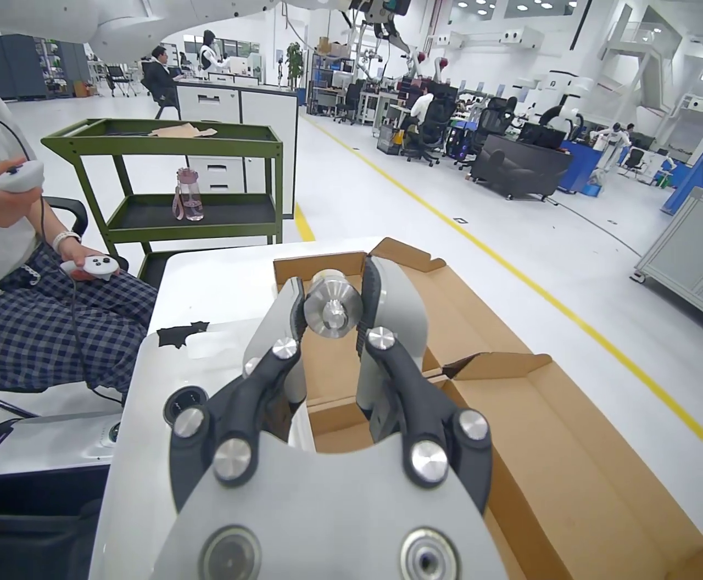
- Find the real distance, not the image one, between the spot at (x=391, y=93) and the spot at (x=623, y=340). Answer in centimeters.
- 467 centimetres
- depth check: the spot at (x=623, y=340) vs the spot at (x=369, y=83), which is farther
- The spot at (x=369, y=83)
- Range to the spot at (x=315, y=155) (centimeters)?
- 366 centimetres
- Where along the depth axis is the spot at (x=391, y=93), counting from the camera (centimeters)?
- 435 centimetres
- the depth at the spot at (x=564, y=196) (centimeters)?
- 382 centimetres
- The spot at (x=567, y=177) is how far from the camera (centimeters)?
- 370 centimetres
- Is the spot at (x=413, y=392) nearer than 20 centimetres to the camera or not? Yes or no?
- Yes
